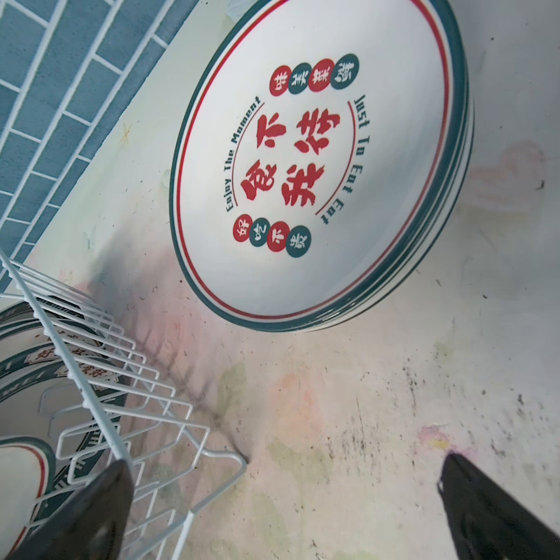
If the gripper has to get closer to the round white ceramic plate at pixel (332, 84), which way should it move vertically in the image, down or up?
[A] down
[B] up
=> B
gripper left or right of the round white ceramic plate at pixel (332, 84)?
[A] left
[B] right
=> A
